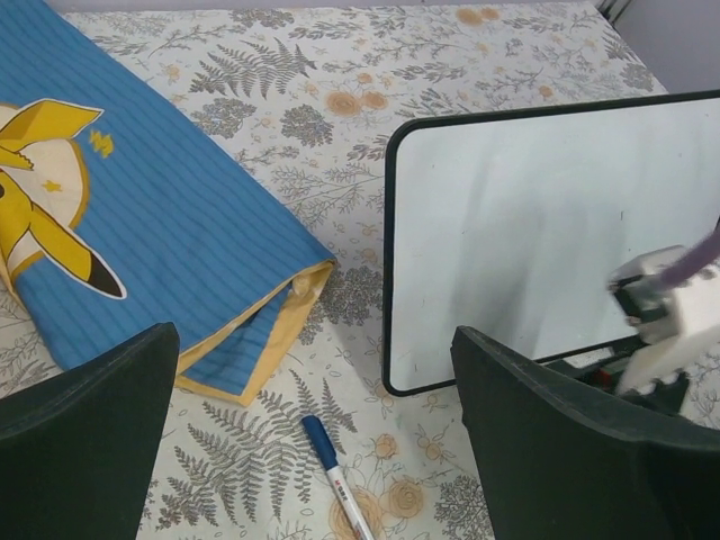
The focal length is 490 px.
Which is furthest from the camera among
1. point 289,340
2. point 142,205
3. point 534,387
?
point 142,205

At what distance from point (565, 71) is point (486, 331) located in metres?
0.49

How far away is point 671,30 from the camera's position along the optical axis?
2.540ft

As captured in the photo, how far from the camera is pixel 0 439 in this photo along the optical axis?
0.207ft

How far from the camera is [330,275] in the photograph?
1.445ft

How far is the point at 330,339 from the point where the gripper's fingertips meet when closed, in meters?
0.26

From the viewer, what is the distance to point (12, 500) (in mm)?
65

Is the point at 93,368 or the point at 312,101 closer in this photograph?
the point at 93,368

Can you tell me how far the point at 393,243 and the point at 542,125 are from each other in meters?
0.12

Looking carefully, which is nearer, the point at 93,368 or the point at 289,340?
the point at 93,368

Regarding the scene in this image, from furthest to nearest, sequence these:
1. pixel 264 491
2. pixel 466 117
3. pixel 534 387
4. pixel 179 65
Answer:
pixel 179 65, pixel 264 491, pixel 466 117, pixel 534 387

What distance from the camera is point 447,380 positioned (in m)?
0.39

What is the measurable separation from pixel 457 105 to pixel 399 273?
0.36m

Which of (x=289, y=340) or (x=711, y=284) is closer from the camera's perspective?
(x=711, y=284)

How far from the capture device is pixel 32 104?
0.44 m

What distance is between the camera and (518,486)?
0.340ft

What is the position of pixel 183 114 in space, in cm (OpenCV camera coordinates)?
(-17.8, -15.8, 47.7)

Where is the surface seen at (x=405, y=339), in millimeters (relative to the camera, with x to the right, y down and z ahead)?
(32, 50, 355)

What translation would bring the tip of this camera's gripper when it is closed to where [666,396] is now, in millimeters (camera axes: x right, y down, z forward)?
(178, 48, 122)

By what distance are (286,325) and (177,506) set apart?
152 mm

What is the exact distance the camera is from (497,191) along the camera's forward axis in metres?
0.33

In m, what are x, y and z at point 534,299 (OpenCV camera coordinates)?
(0.134, 0.023, 0.383)

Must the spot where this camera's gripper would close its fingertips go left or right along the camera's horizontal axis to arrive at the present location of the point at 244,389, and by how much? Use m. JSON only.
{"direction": "left", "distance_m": 0.074}

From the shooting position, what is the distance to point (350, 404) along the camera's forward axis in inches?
15.19

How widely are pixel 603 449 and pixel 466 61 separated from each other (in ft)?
2.18

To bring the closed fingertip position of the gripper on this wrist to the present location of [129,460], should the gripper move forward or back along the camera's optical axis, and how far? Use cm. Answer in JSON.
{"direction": "back", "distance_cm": 4.1}
